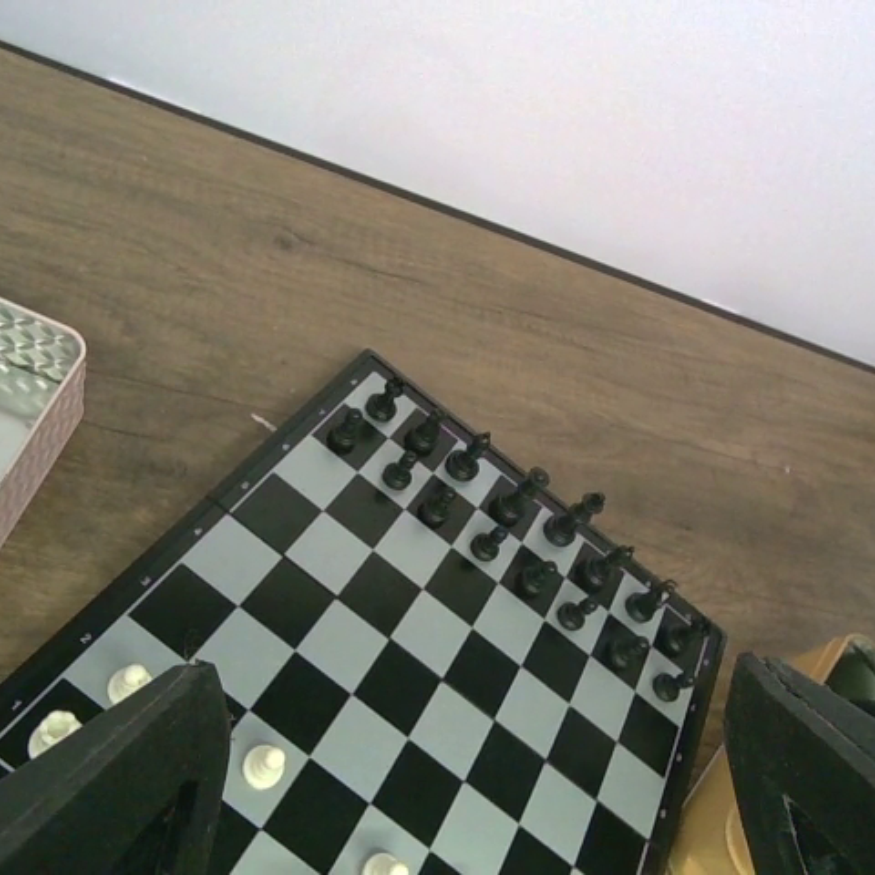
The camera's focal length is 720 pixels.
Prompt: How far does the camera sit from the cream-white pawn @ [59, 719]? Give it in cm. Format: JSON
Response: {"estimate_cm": 24.0}

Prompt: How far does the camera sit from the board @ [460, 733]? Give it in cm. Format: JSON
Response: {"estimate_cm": 32.6}

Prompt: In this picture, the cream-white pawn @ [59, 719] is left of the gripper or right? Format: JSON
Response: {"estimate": "left"}

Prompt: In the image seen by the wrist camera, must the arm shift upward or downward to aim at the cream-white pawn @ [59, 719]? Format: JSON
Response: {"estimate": "down"}

